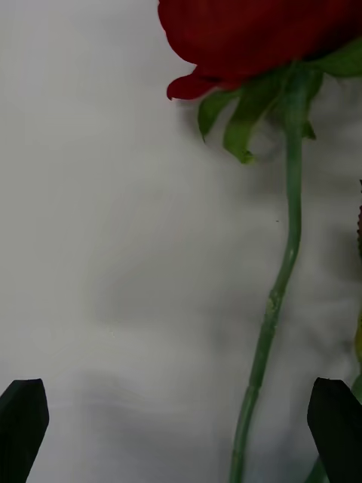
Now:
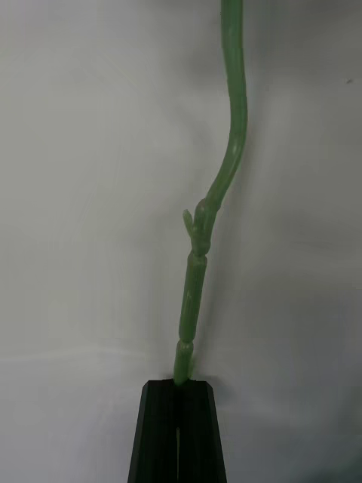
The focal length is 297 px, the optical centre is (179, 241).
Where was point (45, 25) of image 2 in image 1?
[75, 162]
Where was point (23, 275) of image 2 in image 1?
[37, 339]
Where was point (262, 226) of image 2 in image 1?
[222, 311]
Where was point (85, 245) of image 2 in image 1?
[91, 318]
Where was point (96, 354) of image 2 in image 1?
[92, 404]
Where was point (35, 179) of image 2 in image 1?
[56, 267]
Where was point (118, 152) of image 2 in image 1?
[122, 252]
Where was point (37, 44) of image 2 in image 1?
[68, 174]
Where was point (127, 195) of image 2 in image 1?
[126, 284]
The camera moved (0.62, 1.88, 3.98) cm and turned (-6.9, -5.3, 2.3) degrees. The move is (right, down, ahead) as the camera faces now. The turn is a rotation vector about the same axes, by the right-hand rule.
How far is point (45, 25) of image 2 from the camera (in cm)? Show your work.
Same point in image 1: (75, 162)
Lens distortion: too large to triangulate
Depth by eye ~ 9.4 cm
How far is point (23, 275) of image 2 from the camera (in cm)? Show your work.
Same point in image 1: (37, 339)
Lens distortion: small
With the camera's turn undone = (37, 339) rotated by (6.9, 5.3, -2.3) degrees = (76, 302)
Disparity in x = 76 - 23 = 53 px
Pixels from centre = 76 - 179 = -103 px
Depth = (focal length * move right - pixels from centre * move ahead) / disparity = (297 * 0.62 - (-103) * 3.98) / 53 = (184.14 - (-409.94)) / 53 = 594.08 / 53 = 11.2 cm
